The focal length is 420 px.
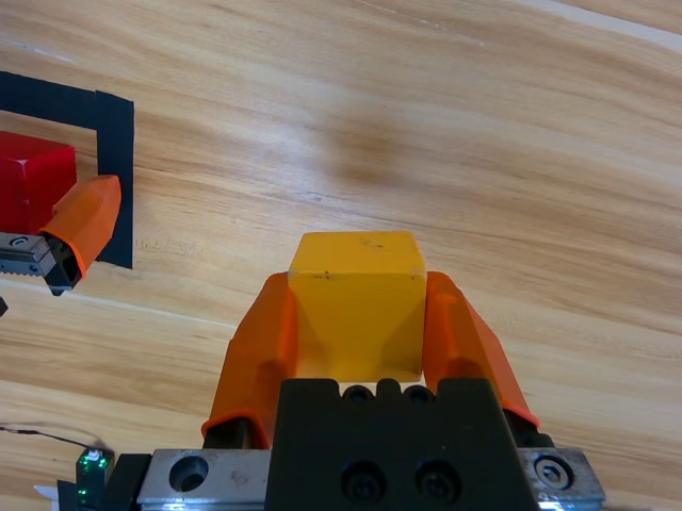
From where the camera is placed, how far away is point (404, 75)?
207mm

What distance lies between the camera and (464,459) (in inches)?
2.63

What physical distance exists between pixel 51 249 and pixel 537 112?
24.2cm

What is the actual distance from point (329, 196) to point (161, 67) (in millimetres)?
108

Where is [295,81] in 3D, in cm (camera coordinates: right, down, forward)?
(-2.3, -9.3, 21.0)

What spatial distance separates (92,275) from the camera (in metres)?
0.265

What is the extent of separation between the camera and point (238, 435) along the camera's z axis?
86mm

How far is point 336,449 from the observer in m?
0.069

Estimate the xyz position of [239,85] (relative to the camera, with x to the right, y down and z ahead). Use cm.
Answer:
(-5.2, -9.1, 21.2)

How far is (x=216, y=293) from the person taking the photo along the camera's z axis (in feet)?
0.883

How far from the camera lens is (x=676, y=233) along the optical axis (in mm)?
242

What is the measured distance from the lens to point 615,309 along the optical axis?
0.267 meters

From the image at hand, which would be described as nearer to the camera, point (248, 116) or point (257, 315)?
point (257, 315)

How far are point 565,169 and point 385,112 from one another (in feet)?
0.341

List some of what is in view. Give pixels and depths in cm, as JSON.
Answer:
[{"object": "yellow cube", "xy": [357, 287], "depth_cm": 12.5}, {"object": "red cube", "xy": [33, 176], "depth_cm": 20.1}, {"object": "tape rectangle", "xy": [113, 138], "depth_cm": 22.6}]

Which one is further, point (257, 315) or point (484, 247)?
point (484, 247)

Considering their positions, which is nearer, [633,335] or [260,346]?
[260,346]

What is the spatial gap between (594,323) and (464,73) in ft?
0.598
